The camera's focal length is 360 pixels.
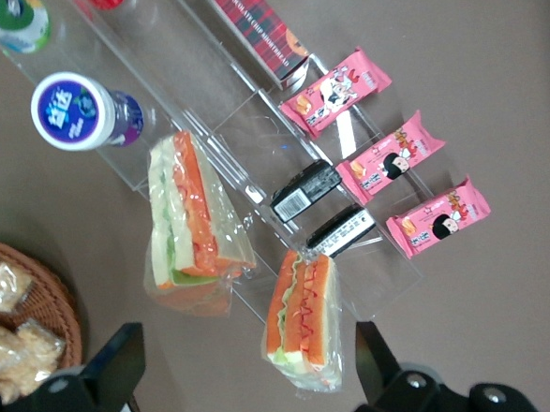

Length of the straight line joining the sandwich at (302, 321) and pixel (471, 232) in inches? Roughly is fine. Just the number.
14
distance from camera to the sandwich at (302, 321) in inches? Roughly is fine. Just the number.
11
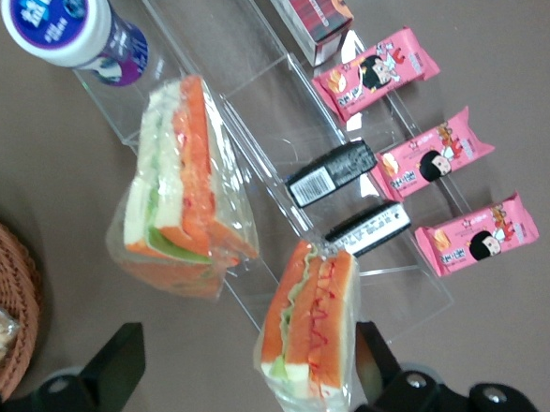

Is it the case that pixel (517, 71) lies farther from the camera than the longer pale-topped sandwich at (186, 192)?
yes
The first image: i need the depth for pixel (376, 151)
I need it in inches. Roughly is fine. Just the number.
17
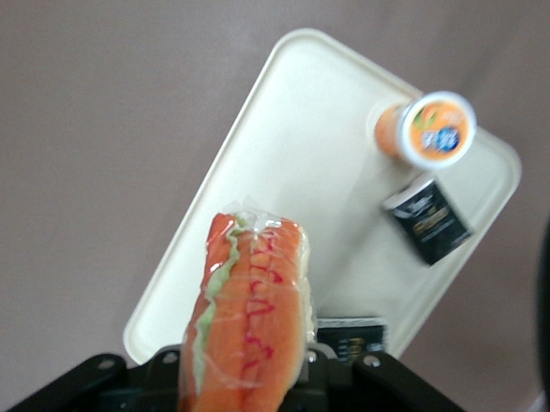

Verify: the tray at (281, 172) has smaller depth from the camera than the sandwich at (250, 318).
no
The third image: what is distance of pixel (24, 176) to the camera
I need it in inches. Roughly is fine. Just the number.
14
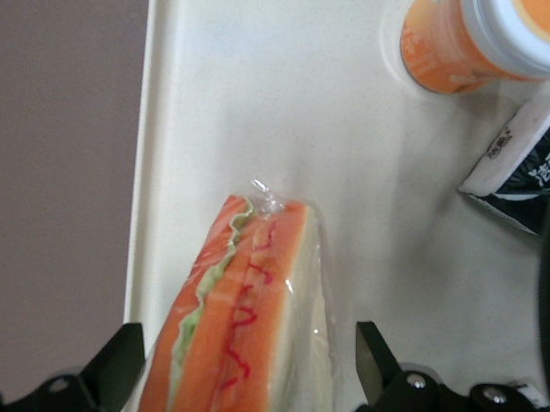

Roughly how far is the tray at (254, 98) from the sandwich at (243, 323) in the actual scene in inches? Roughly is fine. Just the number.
4
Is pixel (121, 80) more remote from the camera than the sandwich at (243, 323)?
yes
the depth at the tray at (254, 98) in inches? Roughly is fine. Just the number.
7
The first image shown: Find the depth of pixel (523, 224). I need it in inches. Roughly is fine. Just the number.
20
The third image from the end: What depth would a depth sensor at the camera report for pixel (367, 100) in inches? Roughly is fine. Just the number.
14
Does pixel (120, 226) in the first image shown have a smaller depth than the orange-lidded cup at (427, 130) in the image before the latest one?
no
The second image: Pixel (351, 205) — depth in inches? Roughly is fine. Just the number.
16
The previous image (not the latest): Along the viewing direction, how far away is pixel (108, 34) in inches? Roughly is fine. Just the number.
13
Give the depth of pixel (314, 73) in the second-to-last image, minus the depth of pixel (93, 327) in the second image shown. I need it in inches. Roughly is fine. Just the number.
-5
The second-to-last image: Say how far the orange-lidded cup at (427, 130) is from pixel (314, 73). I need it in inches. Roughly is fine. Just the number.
5
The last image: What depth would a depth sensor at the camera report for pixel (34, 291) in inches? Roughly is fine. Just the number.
8
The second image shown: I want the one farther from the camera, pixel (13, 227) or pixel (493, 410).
pixel (13, 227)
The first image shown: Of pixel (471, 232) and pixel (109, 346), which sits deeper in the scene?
pixel (471, 232)
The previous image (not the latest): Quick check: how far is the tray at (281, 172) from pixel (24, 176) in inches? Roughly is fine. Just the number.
10
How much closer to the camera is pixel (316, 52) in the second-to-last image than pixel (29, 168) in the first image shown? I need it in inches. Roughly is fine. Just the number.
7
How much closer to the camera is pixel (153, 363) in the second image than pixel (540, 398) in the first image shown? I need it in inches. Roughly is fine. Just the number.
3
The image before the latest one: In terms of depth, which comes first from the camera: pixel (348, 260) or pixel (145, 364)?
pixel (145, 364)
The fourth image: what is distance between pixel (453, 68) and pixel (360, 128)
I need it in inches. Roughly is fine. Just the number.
2
